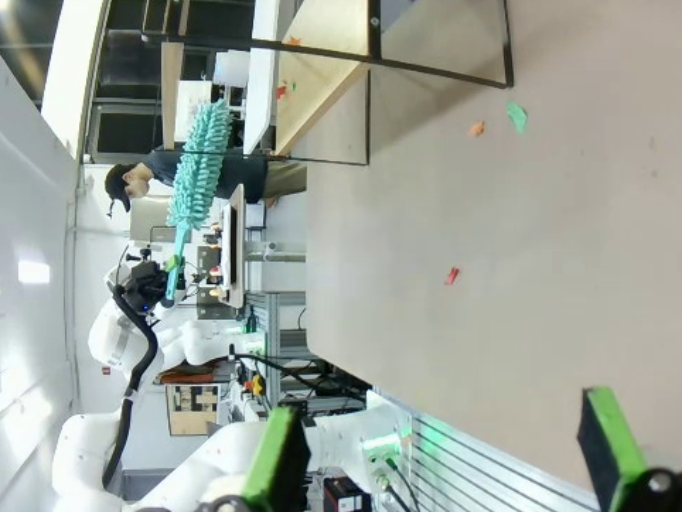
Taking the spot at pixel (453, 43) as the reference, the spot at pixel (203, 412) is farther away by 288 centimetres.
The segment joining the spot at pixel (92, 400) and the spot at pixel (453, 43) has a length of 653 centimetres.
The spot at pixel (29, 509) sits 337 centimetres from the camera.
